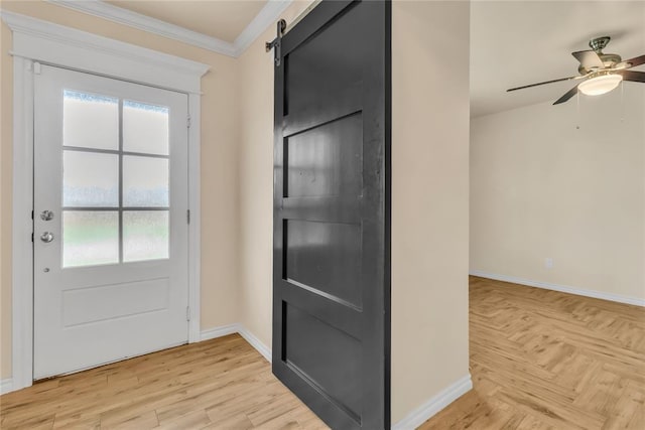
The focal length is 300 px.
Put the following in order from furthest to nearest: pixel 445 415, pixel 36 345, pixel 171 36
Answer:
pixel 171 36, pixel 36 345, pixel 445 415

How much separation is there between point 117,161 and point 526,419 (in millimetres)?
3074

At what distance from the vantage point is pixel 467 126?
1.78 meters

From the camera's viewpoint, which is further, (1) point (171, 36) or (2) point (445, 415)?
(1) point (171, 36)

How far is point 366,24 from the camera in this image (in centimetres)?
134

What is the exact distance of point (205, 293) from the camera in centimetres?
257

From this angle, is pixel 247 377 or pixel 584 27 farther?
pixel 584 27

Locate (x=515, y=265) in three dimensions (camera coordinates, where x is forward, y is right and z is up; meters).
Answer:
(4.50, 2.94, -0.77)

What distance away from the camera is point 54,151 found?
6.49ft

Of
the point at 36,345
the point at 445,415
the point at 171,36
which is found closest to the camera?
the point at 445,415

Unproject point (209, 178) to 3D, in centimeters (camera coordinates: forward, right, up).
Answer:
(258, -99, 32)

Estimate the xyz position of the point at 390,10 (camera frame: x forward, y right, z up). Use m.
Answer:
(1.28, 0.29, 0.89)

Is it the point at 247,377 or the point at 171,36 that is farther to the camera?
the point at 171,36

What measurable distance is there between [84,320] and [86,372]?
1.17 feet

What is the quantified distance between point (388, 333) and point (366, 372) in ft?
0.71

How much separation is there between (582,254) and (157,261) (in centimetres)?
493

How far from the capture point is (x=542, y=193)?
13.7 feet

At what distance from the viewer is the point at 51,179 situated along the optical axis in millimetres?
1969

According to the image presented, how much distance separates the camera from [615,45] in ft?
8.98

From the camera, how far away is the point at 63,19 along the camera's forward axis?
2.00 meters

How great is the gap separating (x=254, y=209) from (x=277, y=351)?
110cm

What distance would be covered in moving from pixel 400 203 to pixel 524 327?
2.38m

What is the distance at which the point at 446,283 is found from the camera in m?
1.68
